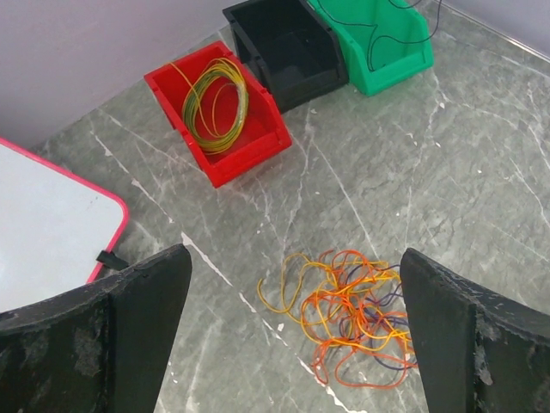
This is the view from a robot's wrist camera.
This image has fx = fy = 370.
how about the spot at [185, 178], is it farther than 68 centimetres from the camera
Answer:
No
Give me the range from the camera to the spot at [31, 93]. [centimetres] Digits only.
Answer:
53.6
camera to the spot at [408, 38] distance pls
[centimetres] Digits only.
Answer:
55.6
